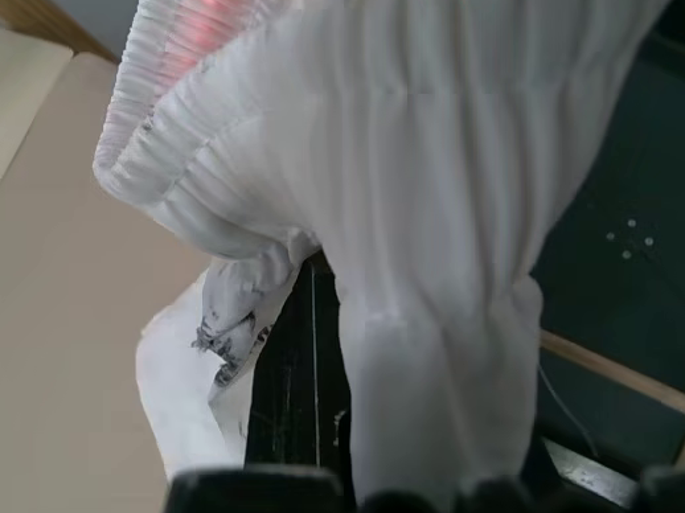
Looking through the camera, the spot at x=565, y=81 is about 0.087 m away.
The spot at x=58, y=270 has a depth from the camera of 0.386 m.
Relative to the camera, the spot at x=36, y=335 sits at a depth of 0.373 m.
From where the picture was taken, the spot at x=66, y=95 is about 0.442 m away.
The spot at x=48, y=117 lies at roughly 0.442 m from the camera.
